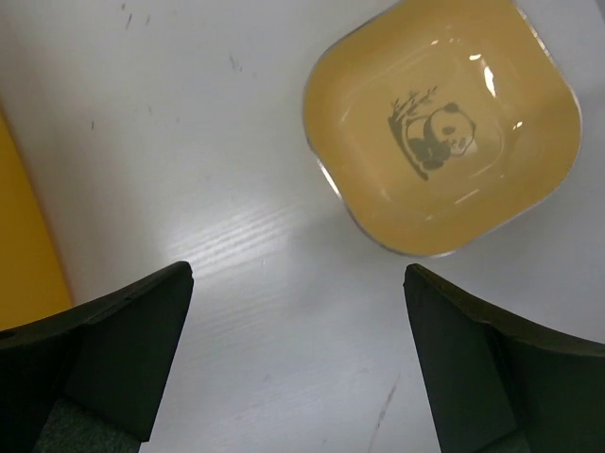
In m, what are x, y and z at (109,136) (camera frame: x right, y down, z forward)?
(-0.150, -0.065, 0.273)

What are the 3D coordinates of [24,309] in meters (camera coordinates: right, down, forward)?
(-0.179, 0.053, 0.229)

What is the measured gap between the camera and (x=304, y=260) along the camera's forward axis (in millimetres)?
263

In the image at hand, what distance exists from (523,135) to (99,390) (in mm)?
259

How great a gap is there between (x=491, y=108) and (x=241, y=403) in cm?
27.1

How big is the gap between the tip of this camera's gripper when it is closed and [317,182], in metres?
0.121

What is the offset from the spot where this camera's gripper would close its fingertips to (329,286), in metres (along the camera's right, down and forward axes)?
(0.019, 0.025, 0.113)

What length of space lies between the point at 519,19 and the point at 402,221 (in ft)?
0.459

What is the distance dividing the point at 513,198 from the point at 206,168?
208 millimetres

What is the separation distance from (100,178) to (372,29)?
21.9 cm

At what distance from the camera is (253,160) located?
0.263 m

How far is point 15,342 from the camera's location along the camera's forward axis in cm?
6.9

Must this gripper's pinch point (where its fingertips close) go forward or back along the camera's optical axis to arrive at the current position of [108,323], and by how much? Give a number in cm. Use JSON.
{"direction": "back", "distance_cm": 6.0}

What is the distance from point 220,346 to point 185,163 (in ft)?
0.447

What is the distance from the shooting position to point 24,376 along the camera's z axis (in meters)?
0.063

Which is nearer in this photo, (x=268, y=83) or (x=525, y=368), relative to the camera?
(x=525, y=368)

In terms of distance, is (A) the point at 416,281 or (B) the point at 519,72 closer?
(A) the point at 416,281

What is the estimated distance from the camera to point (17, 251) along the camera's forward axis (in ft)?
0.782

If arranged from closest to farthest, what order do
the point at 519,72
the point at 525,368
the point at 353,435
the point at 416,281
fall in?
the point at 525,368 < the point at 416,281 < the point at 519,72 < the point at 353,435

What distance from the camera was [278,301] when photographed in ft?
0.872

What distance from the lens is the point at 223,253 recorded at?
0.880 ft

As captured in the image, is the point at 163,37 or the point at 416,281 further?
the point at 163,37

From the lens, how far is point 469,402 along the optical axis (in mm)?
88

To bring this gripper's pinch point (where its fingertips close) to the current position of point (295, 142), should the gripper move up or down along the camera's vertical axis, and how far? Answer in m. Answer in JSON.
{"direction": "up", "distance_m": 0.076}

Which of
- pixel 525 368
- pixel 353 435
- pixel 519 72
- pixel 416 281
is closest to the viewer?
pixel 525 368

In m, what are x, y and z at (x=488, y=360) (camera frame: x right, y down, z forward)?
(0.038, 0.029, 0.079)

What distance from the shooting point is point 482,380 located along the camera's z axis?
81mm
